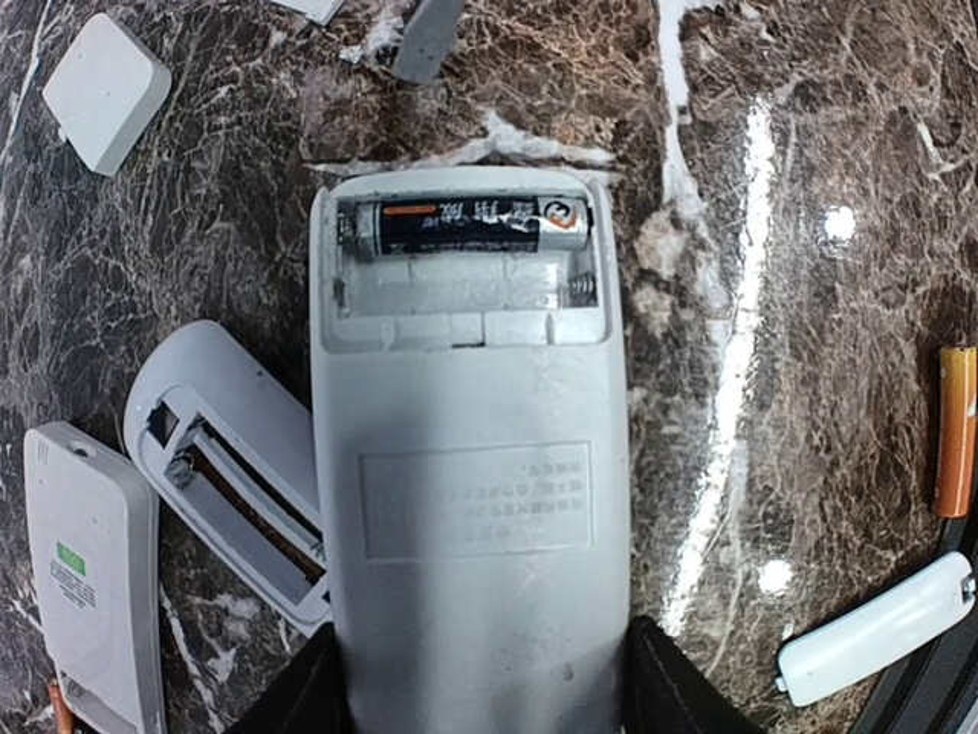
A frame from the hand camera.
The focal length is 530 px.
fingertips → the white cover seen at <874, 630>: 0.104 meters
